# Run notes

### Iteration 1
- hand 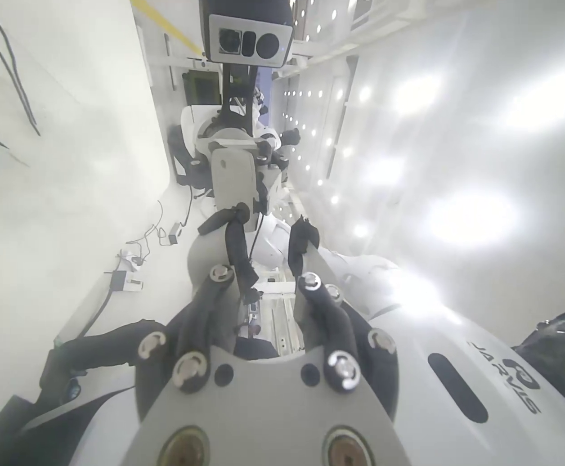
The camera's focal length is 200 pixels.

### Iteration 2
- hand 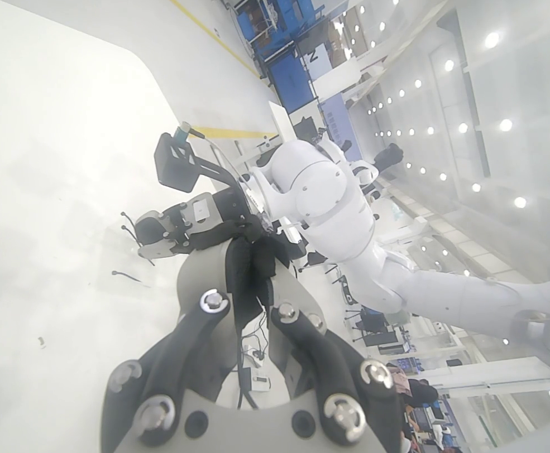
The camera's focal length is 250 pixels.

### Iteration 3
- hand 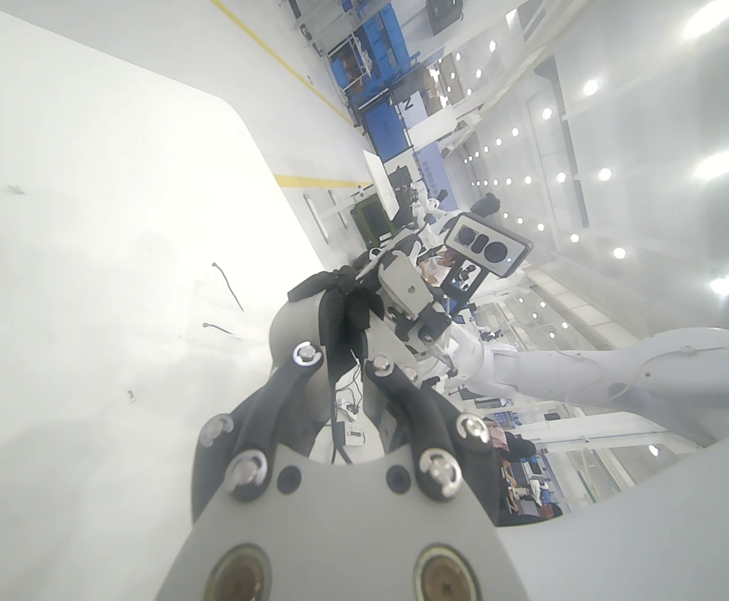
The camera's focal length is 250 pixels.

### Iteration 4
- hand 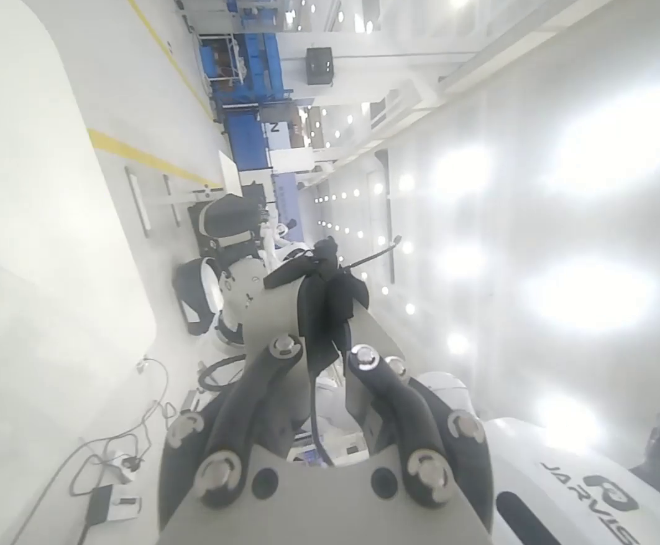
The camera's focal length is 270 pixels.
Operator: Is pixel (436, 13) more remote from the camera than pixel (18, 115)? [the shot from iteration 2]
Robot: Yes
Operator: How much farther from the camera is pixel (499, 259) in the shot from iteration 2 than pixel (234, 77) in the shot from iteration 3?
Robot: 313.6 centimetres
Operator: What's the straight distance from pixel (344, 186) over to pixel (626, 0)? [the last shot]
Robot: 528.9 centimetres
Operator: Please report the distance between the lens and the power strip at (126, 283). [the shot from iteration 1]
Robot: 131.9 centimetres
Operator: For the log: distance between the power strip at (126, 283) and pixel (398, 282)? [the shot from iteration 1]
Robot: 159.9 centimetres
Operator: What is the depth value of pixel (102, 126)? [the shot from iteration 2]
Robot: 41.5 centimetres
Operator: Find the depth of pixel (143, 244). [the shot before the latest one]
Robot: 31.4 centimetres
